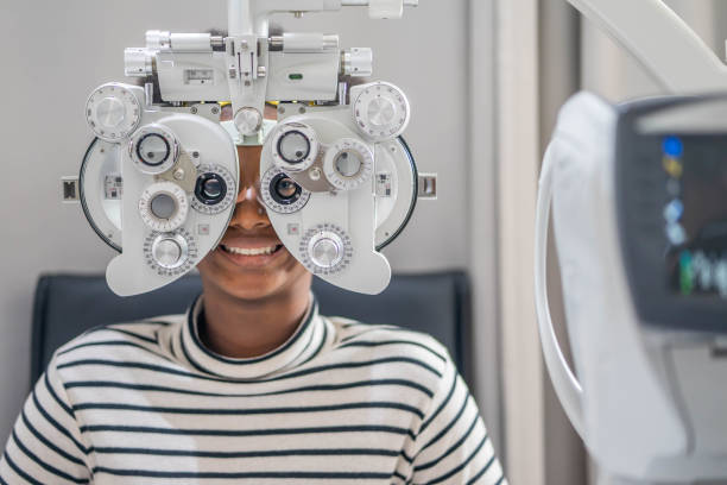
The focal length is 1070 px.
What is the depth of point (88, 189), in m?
0.892
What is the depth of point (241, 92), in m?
0.870
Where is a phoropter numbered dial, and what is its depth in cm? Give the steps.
Position in the image: (381, 111)
Edges: (377, 82), (384, 140)
Size in pixels = √((384 - 377)² + (140 - 82)²) = 58 px
Physical size ≈ 4.7 cm
Depth = focal length × physical size / size in pixels = 1070 × 4.7 / 58 = 86.7 cm
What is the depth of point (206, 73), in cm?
88.0
